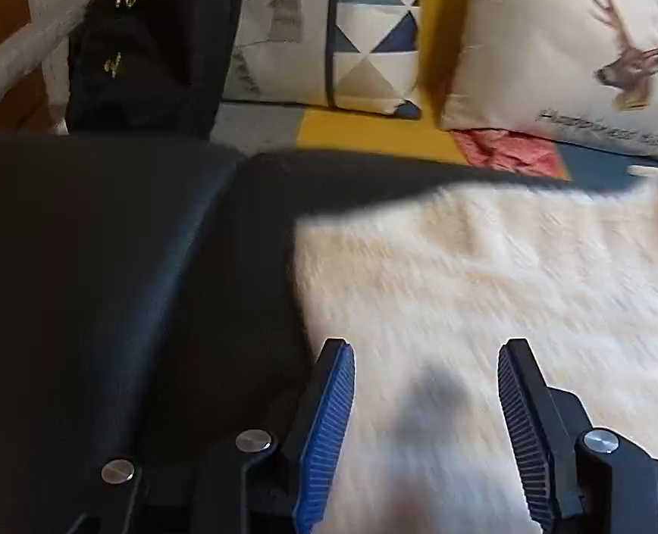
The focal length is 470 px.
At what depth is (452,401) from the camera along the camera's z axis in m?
0.14

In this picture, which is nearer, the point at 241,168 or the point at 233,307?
the point at 233,307

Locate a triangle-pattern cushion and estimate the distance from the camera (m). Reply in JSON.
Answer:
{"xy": [353, 7], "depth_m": 0.523}

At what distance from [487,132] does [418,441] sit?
555 mm

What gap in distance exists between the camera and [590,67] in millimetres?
512

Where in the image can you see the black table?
[13, 297]

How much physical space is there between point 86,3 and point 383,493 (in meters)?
0.73

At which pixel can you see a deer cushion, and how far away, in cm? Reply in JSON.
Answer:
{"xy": [596, 53], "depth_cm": 50.0}

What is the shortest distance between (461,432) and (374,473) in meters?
0.03

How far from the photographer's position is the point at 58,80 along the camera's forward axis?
1.07 m

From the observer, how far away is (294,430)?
86mm

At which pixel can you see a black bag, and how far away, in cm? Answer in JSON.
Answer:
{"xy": [150, 47], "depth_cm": 49.7}

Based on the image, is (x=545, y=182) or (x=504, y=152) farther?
(x=504, y=152)

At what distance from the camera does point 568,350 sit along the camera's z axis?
0.15 metres

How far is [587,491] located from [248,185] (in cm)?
23.5

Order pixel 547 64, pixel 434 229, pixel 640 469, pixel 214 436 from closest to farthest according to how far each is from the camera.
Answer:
pixel 640 469, pixel 214 436, pixel 434 229, pixel 547 64

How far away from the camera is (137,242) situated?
0.23 metres

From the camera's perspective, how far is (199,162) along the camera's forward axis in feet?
0.91

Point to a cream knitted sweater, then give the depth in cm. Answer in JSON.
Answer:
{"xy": [620, 334], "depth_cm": 15.7}

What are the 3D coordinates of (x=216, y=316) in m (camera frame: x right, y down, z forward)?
(-0.051, 0.022, 0.203)

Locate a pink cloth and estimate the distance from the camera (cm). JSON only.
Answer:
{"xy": [506, 151], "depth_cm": 57.4}

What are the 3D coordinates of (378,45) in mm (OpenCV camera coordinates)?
(57, -289, 557)

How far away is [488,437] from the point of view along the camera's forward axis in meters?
0.13
